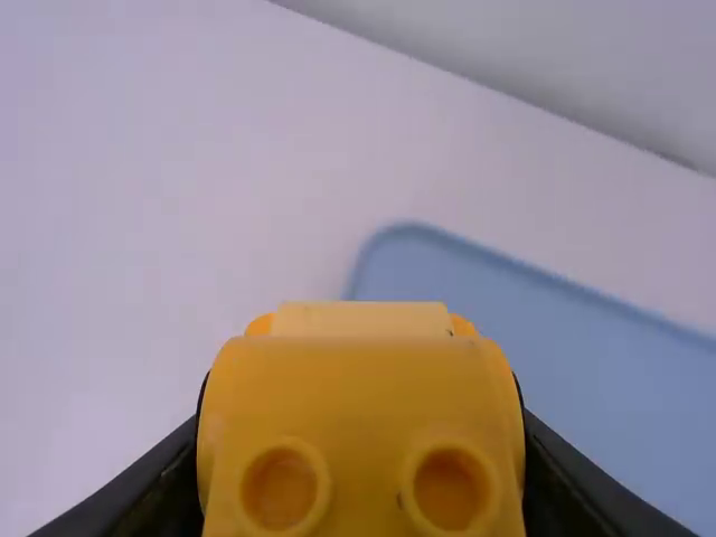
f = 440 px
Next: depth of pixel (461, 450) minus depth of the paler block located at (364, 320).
about -2.8 centimeters
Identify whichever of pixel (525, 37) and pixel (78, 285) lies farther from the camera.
pixel (525, 37)
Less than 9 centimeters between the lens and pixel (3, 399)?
no
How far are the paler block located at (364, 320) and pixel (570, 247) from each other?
about 23.4 centimeters
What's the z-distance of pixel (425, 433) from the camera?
about 6.7 centimeters
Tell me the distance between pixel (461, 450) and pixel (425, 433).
about 0.6 centimeters
